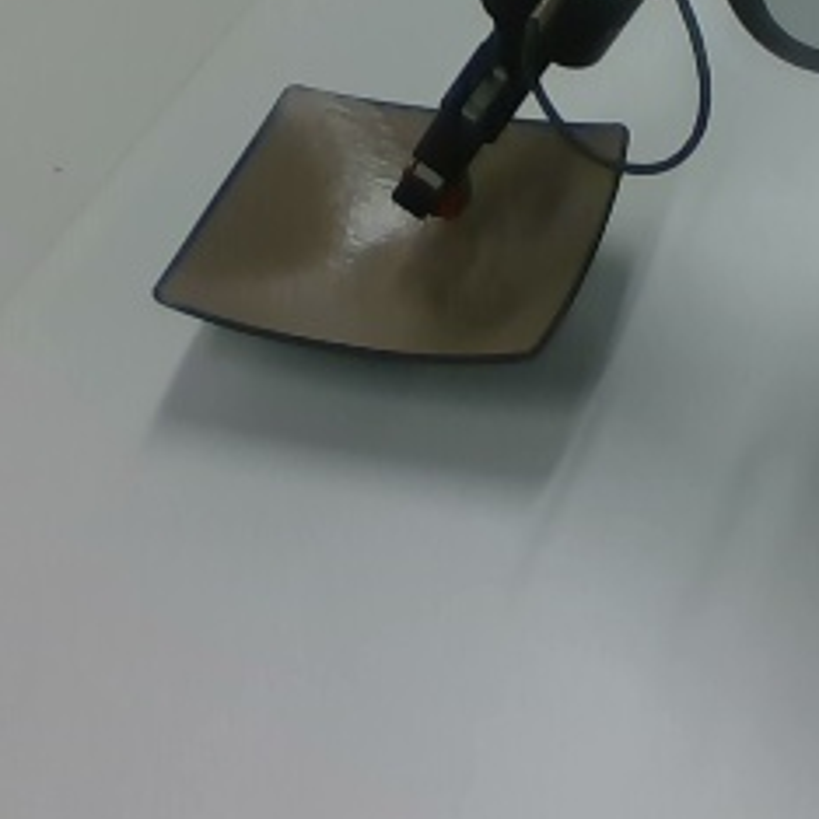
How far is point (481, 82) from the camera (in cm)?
105.3
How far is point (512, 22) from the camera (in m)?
1.04
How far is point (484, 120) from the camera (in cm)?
104.2
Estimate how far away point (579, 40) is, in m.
1.04
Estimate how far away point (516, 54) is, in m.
1.05
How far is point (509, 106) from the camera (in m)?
1.08
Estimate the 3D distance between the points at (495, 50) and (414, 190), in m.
0.10
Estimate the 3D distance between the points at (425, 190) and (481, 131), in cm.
8.1
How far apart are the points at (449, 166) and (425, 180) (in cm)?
3.1
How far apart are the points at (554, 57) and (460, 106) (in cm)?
5.3
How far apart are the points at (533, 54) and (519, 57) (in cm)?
0.7
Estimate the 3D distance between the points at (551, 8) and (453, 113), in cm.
7.0
